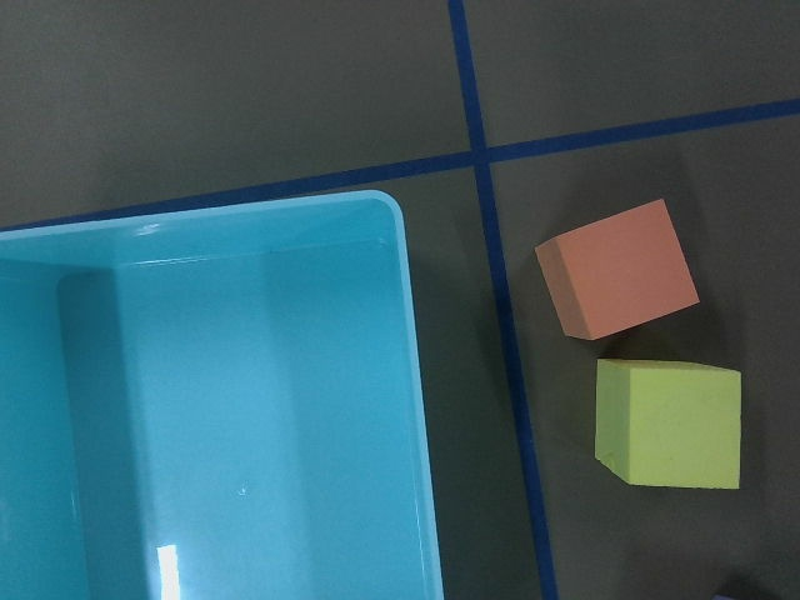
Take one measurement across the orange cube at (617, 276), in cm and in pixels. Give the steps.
Real span ≈ 5.9 cm
Opposite edges: (598, 222), (634, 324)
Apparent span = √((634 - 598)² + (324 - 222)²) = 108 px
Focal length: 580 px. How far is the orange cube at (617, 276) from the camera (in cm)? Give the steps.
Depth = focal length · real span / apparent span = 580 · 5.9 / 108 = 31.7 cm
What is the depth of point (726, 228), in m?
0.373
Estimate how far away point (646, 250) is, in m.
0.317
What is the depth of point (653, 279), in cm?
31.7
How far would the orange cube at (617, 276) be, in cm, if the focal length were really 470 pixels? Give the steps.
Depth = focal length · real span / apparent span = 470 · 5.9 / 108 = 25.7 cm
